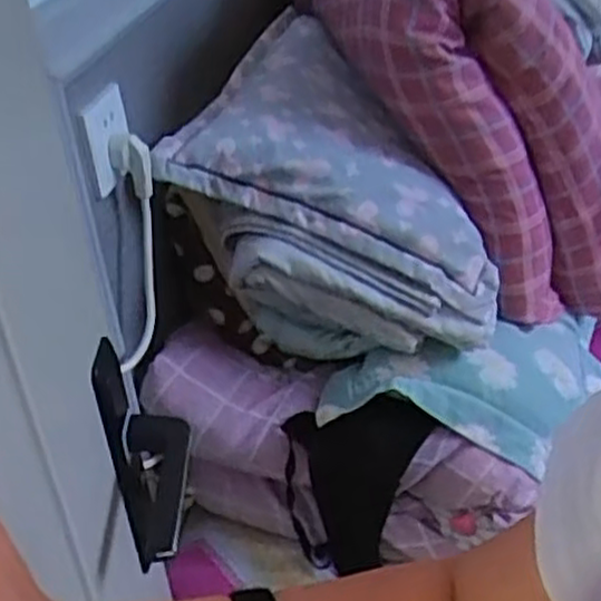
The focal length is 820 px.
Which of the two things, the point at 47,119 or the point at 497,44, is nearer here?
the point at 47,119

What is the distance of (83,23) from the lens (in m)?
0.775

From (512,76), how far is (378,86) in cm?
14.8

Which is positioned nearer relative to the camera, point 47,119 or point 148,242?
point 47,119

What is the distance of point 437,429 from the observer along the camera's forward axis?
2.838 ft

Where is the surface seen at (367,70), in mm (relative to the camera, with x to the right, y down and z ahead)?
(75, -259, 918)

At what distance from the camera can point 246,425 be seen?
90.3cm

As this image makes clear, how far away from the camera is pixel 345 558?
92.3 cm

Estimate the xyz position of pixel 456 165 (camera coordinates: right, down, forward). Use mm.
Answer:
(170, -147, 889)

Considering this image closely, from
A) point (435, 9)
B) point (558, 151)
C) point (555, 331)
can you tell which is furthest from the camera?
point (555, 331)

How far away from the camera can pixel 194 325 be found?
1.003m

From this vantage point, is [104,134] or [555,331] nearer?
[104,134]

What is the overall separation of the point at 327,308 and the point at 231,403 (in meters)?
0.157

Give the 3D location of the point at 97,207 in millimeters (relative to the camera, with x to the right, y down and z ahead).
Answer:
(-197, -90, 799)

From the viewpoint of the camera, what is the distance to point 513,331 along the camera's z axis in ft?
3.158

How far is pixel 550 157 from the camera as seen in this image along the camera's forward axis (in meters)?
0.906

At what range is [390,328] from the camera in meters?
0.859

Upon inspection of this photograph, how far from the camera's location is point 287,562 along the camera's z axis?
0.961m

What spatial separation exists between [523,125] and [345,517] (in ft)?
1.558

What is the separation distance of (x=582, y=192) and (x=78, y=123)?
0.560m

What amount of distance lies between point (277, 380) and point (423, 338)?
0.186 metres

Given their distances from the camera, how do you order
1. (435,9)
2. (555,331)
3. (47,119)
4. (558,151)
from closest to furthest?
(47,119)
(435,9)
(558,151)
(555,331)

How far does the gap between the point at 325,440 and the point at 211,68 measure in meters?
0.632
